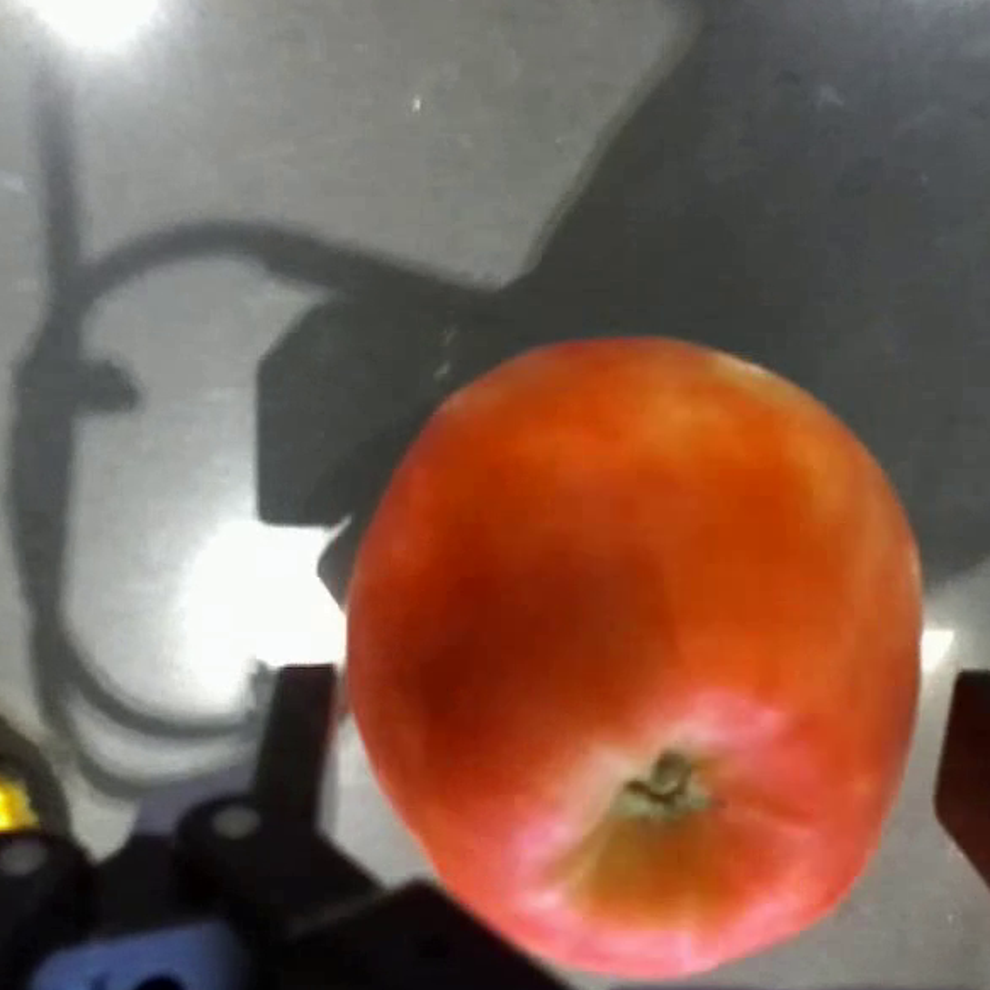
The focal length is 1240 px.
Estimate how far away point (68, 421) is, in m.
0.223
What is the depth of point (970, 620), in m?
0.231
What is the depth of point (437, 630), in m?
0.152
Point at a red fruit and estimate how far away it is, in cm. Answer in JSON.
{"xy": [634, 639], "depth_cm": 14.2}
